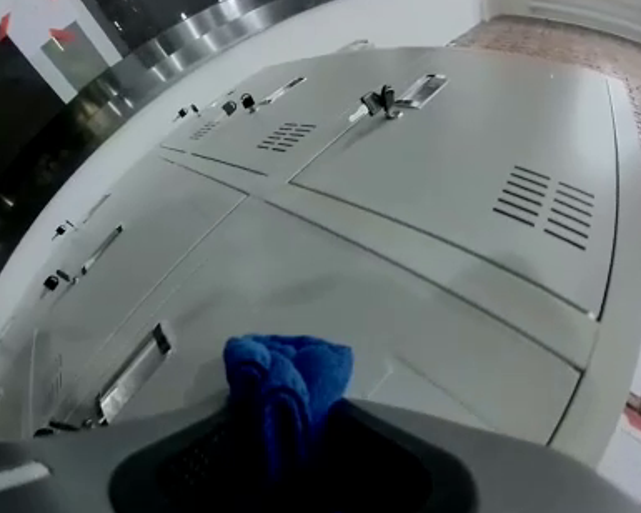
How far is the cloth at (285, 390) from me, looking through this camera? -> Roughly 0.076 meters from the viewpoint.
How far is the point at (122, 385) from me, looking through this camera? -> Roughly 0.153 meters from the viewpoint.
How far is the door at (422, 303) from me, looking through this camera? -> Roughly 0.130 meters from the viewpoint.
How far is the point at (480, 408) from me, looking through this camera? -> Roughly 0.091 meters from the viewpoint.
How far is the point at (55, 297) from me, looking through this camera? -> Roughly 0.305 meters from the viewpoint.
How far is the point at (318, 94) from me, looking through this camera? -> Roughly 0.372 meters from the viewpoint.
